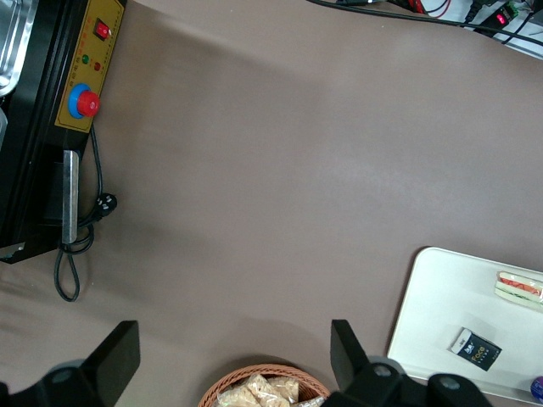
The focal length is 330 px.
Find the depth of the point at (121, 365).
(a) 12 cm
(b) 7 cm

a

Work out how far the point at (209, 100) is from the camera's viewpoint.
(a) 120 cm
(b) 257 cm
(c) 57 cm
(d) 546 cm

c

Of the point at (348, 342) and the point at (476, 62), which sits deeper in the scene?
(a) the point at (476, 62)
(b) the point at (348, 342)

a

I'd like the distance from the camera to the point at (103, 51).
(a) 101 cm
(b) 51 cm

b

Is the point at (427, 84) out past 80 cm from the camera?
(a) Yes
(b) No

b

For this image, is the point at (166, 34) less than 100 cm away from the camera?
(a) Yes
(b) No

a

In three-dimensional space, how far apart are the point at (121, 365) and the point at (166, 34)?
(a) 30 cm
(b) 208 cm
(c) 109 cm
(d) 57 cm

d

